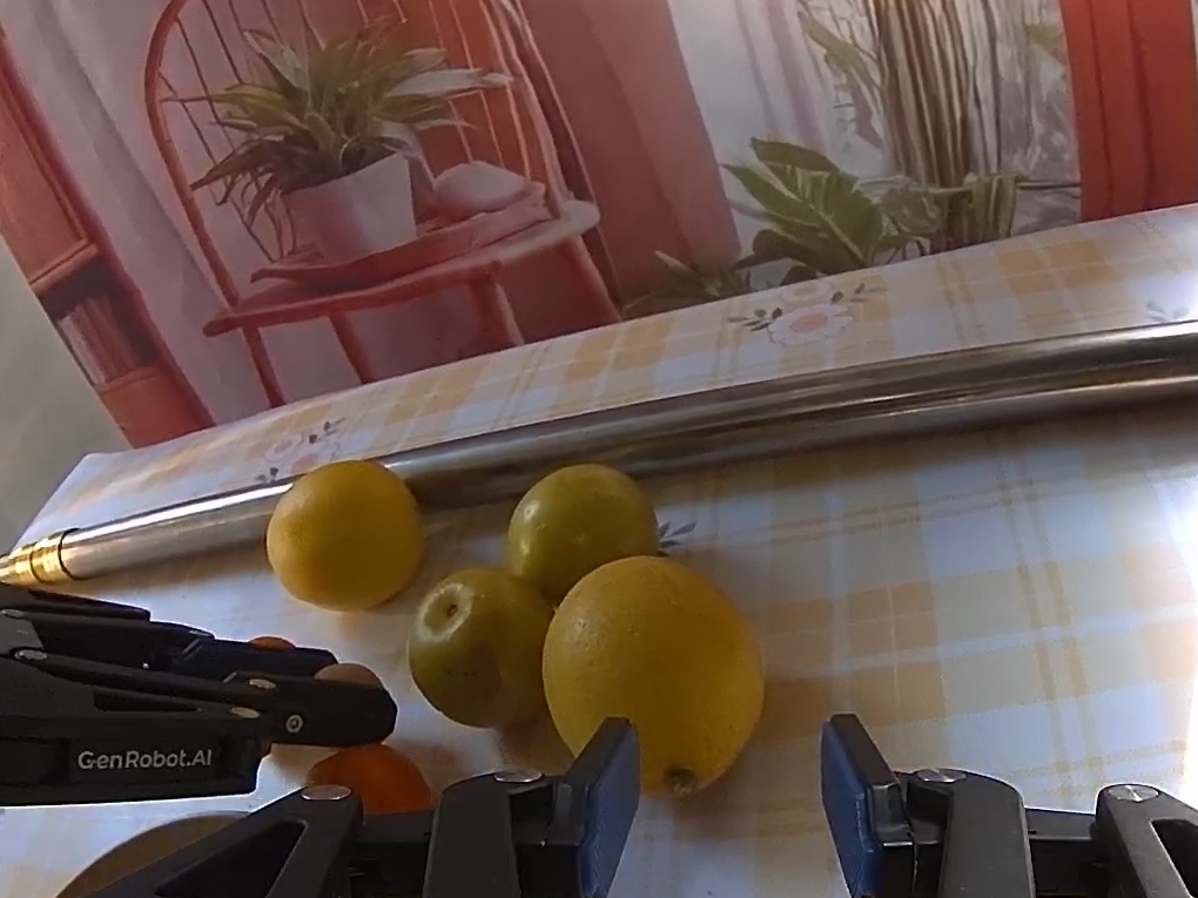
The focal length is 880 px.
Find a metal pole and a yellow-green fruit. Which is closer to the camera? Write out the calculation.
Metal pole: pixel (1112, 369), depth ~ 27.3 cm
Yellow-green fruit: pixel (650, 645), depth ~ 20.1 cm
Depths: 20.1 < 27.3
Closer: yellow-green fruit
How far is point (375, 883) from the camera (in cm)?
8.9
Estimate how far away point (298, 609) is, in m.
0.331
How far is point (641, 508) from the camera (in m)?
0.269
